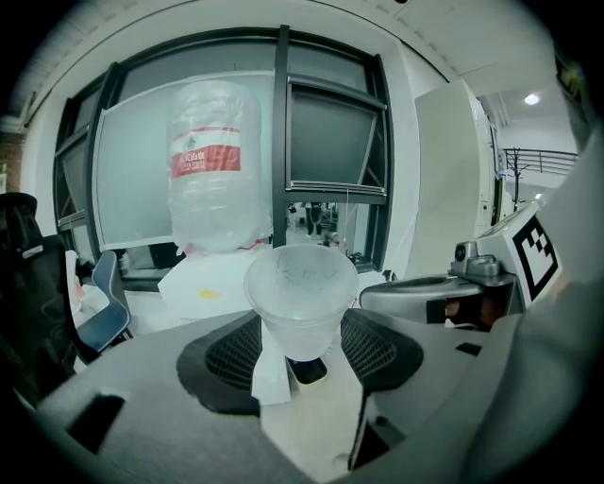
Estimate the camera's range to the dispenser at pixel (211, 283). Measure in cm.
27.5 centimeters.
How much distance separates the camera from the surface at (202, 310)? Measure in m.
0.280 meters.
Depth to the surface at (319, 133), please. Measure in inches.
38.6 inches.
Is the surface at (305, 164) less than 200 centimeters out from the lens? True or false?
True.
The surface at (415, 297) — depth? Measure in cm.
8.8 centimeters.
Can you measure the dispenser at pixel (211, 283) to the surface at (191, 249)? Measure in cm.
11.8 centimeters.
